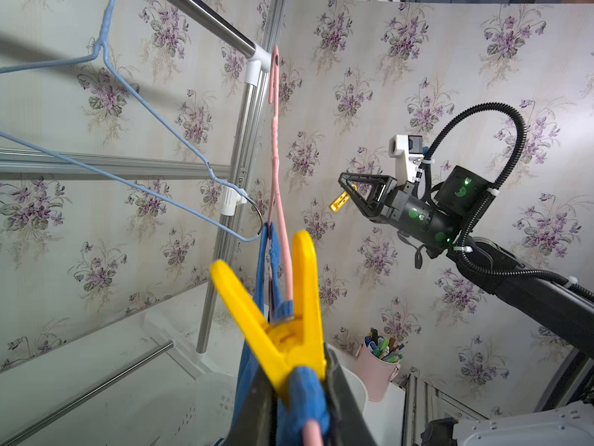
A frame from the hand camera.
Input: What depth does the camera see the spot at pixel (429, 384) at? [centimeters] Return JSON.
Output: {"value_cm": 74.3}
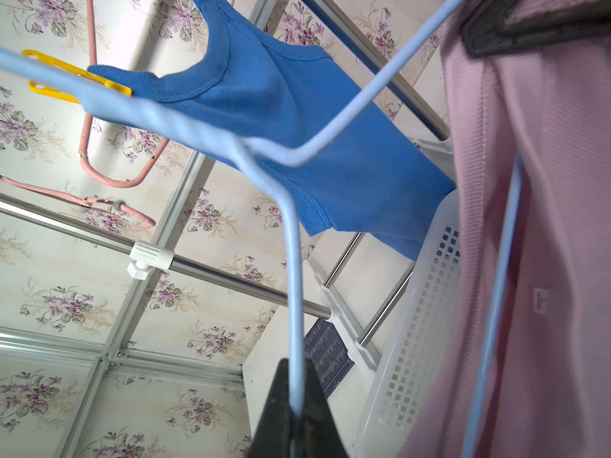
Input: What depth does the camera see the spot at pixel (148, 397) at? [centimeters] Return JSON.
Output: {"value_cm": 66.7}
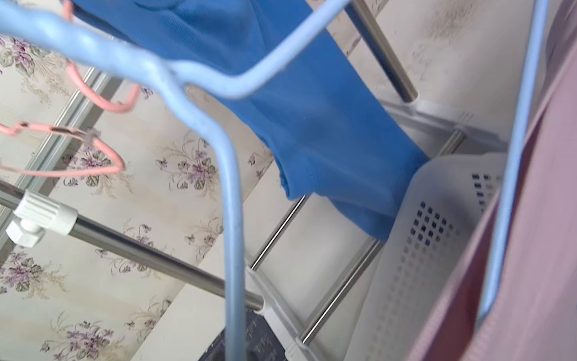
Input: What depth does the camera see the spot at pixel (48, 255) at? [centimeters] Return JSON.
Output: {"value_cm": 57.5}
